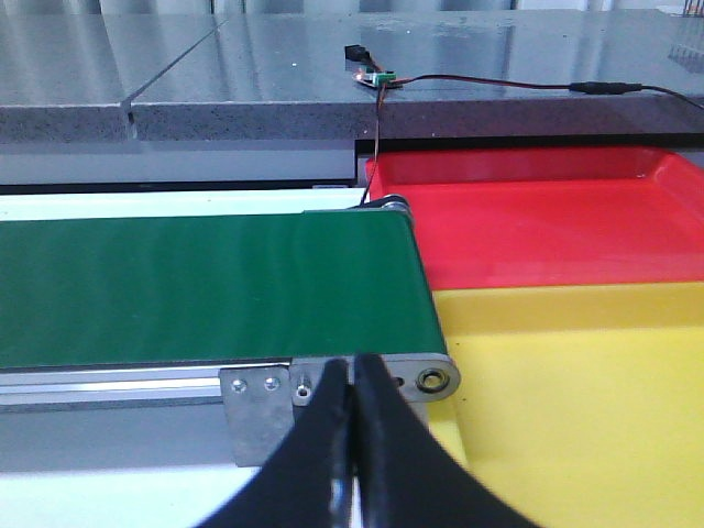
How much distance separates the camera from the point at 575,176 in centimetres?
58.6

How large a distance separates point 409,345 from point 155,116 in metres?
0.39

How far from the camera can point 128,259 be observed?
13.34 inches

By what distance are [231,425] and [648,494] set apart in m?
0.21

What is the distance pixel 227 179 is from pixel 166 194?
6.5 centimetres

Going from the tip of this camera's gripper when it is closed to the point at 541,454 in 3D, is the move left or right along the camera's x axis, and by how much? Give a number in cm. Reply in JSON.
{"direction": "right", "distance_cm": 10.0}

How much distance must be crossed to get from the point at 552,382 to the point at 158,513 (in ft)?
0.77

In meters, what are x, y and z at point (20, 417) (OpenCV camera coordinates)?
(-0.194, 0.098, 0.322)

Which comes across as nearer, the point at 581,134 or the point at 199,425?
the point at 199,425

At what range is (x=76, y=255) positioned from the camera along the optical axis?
34.3 centimetres

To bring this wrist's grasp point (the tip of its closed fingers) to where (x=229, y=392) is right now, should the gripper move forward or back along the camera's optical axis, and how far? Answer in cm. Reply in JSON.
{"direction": "forward", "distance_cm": 14.2}

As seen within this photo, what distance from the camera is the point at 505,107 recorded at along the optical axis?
0.53 metres

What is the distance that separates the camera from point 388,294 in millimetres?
303

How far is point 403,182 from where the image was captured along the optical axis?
1.921 ft

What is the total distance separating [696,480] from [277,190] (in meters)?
0.44

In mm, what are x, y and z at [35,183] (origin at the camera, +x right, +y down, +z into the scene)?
(-337, -74, 589)

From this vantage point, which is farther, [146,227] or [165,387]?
[146,227]

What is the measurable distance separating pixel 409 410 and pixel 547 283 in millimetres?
311

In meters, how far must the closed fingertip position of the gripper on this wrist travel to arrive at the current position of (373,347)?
0.15

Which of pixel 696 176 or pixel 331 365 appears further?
pixel 696 176

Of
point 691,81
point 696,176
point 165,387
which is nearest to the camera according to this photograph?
point 165,387

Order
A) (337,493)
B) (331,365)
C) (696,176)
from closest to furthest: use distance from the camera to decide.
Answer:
1. (337,493)
2. (331,365)
3. (696,176)

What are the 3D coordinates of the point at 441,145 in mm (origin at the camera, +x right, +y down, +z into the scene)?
(99, -113, 579)

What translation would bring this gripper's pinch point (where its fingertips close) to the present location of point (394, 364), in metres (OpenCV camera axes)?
(0.019, 0.022, 0.142)

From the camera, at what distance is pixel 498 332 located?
0.37 metres

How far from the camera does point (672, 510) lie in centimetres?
26.2

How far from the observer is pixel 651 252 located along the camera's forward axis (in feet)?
1.54
